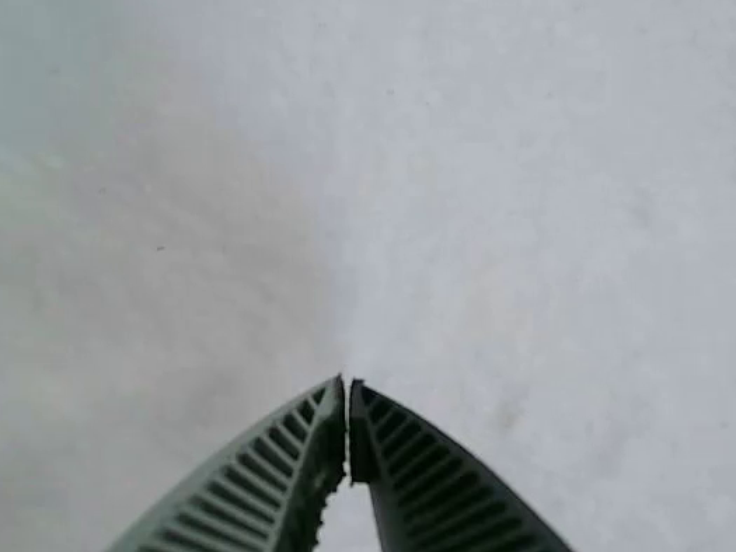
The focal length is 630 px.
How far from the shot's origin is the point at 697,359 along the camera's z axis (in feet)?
0.494

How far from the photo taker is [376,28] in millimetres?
154

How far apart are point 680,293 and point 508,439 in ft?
0.179

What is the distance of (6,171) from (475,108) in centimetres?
11.2

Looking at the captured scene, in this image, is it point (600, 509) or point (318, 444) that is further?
point (600, 509)

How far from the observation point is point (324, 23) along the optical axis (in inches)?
6.08

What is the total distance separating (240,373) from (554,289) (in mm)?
77

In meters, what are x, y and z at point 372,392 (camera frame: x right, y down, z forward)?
(0.001, 0.023, 0.123)

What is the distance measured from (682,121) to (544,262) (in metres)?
0.048

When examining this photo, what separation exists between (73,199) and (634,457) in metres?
0.146

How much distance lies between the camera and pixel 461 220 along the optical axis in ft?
0.498

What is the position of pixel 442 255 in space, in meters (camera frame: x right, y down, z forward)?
(0.018, -0.005, 0.151)

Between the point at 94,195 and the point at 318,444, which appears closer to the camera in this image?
the point at 318,444

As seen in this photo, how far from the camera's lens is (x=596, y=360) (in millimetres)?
150

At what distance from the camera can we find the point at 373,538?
14.7 cm

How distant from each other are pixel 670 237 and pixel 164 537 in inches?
5.06

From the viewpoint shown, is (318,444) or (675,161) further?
(675,161)

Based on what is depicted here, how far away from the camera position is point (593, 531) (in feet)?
0.485

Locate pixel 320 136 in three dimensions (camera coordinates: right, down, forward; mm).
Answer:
(-11, -33, 153)

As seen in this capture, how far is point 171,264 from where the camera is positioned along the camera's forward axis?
0.493 feet

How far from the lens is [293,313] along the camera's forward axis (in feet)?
0.492
